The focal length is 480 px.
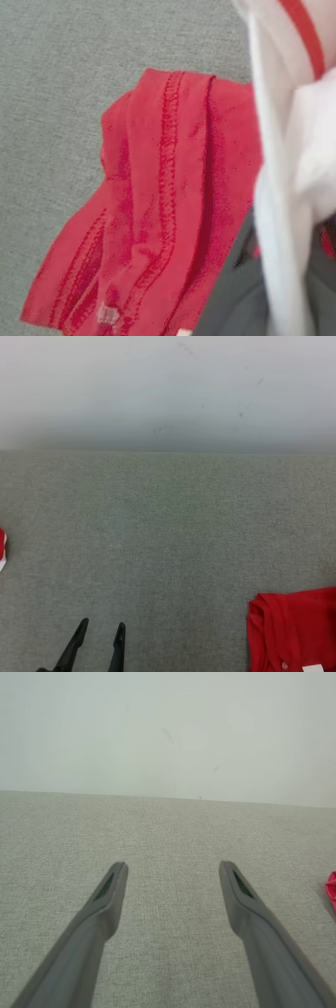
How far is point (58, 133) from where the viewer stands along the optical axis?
28.1 cm

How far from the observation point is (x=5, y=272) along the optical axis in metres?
0.265

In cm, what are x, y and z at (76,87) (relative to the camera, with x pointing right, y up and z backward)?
(-4.9, 4.5, -28.5)

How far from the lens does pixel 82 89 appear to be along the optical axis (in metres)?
0.281

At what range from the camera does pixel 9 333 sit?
25.0 centimetres

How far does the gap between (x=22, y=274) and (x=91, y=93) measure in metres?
0.096

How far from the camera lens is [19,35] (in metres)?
0.336

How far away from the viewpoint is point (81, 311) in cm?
20.2

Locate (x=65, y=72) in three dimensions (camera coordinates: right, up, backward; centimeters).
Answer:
(-5.7, 5.5, -29.5)

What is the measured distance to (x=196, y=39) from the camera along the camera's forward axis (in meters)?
0.242

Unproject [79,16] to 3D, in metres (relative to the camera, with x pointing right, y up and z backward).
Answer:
(-0.053, 0.092, -0.307)

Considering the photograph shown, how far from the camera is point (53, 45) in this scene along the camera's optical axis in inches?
12.27

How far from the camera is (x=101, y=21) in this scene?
0.961ft
